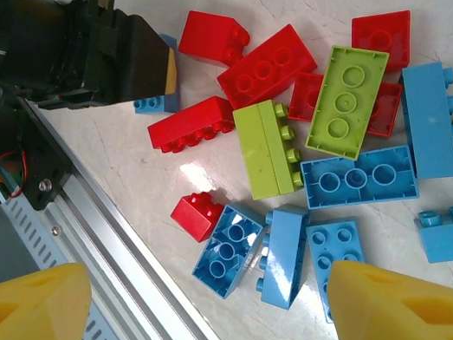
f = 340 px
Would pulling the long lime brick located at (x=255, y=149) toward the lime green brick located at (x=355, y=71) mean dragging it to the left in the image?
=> No
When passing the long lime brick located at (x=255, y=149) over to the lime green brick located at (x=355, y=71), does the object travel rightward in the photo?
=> Yes
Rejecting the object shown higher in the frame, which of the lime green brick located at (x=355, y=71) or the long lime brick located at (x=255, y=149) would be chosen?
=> The long lime brick
